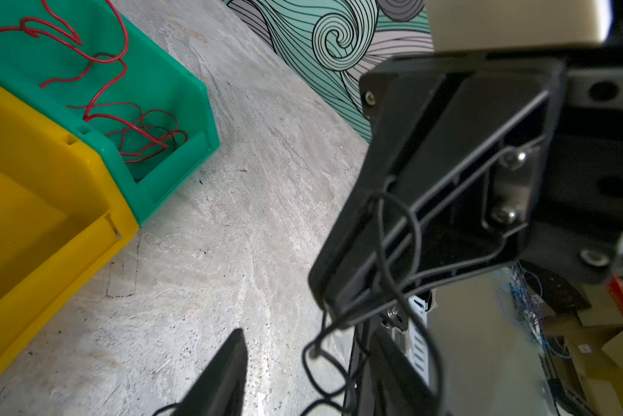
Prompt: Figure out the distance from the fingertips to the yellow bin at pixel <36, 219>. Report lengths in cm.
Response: about 22.6 centimetres

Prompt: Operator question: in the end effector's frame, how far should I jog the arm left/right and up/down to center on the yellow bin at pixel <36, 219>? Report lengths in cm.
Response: left by 19.8 centimetres, down by 2.0 centimetres

